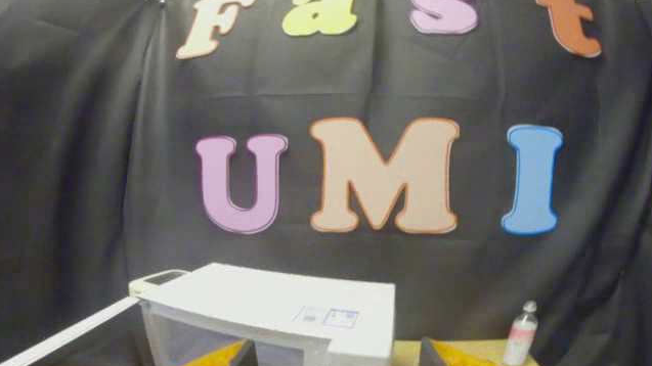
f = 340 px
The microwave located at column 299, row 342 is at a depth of 0.404 metres.
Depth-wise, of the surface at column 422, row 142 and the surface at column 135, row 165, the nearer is the surface at column 422, row 142.
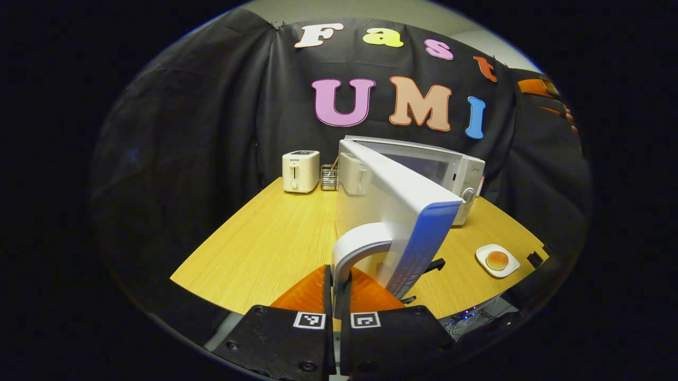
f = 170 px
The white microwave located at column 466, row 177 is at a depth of 0.350 metres.
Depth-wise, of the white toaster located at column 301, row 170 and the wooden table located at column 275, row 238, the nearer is the wooden table.
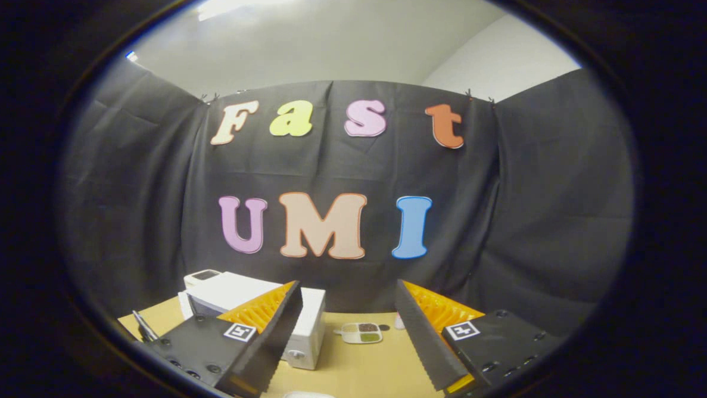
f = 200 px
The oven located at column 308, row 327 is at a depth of 0.369 metres.
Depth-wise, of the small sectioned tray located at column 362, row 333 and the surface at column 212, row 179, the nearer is the small sectioned tray located at column 362, row 333.
